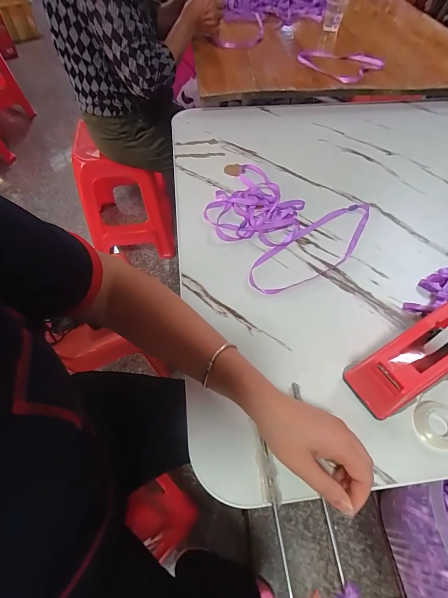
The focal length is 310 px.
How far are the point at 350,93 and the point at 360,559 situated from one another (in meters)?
1.245

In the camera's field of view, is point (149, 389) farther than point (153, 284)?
Yes

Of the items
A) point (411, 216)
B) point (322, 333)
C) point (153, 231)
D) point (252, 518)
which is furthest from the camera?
point (153, 231)

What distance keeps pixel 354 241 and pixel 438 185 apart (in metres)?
0.253

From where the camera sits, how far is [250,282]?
0.447 metres

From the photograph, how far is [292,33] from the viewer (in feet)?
3.398

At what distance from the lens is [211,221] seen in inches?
20.46

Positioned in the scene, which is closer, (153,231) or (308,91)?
(308,91)

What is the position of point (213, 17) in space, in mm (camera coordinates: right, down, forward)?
(-28, -779, 845)

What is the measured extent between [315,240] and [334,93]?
0.505m

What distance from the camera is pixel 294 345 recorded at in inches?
15.62

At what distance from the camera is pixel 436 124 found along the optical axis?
73.0 centimetres

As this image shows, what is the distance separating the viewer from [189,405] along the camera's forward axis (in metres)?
0.349

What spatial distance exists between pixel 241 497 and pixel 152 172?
107.4 centimetres

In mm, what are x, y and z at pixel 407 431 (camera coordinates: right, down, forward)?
(204, 146, 338)

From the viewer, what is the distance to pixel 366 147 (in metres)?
0.675

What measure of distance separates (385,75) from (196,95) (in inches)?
41.32

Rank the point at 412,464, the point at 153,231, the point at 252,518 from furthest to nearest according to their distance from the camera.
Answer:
1. the point at 153,231
2. the point at 252,518
3. the point at 412,464

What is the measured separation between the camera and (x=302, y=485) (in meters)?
0.310

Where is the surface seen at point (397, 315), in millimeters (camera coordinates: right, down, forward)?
(242, 23, 425)

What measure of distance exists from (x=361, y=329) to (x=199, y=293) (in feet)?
0.745

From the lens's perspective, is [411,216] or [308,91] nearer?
[411,216]

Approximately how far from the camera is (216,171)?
61.3 centimetres
